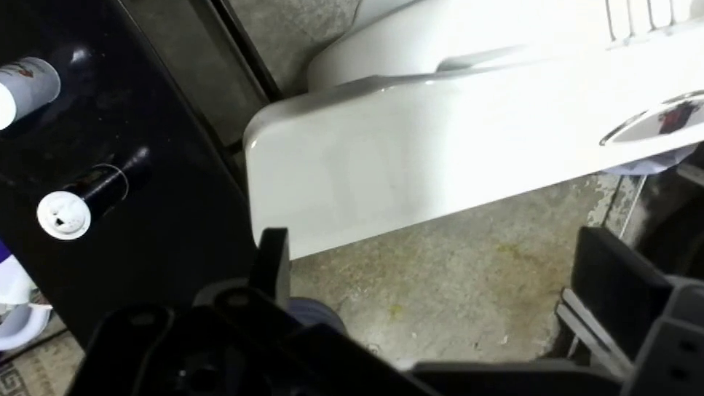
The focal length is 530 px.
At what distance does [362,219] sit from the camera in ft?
1.15

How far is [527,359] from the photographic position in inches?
60.19

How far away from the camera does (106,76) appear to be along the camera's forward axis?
474mm

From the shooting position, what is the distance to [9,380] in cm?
104.7

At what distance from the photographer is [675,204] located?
4.068ft

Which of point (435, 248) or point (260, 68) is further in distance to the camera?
point (435, 248)

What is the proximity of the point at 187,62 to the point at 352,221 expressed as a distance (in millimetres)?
911

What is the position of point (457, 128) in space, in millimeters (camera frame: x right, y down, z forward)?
(60, -40, 307)

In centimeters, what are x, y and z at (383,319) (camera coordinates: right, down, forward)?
(8.2, 32.1, 142.8)

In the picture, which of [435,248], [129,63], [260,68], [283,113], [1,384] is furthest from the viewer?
[435,248]

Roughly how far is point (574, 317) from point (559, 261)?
14.2 cm

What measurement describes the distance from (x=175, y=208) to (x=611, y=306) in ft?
1.50

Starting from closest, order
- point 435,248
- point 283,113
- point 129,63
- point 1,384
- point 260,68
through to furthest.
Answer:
point 283,113
point 129,63
point 260,68
point 1,384
point 435,248

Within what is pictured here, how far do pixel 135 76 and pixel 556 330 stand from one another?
1.36 meters

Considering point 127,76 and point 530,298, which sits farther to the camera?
point 530,298

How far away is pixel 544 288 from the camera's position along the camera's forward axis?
1445mm

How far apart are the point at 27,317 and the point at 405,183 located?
98.9cm

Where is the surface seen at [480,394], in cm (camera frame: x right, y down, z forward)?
(2.2, 3.3, 9.1)

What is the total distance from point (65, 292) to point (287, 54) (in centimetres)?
73.9

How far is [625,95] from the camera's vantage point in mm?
318

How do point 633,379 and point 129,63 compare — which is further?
point 129,63

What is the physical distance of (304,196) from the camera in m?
0.32

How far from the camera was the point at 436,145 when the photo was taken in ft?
1.03
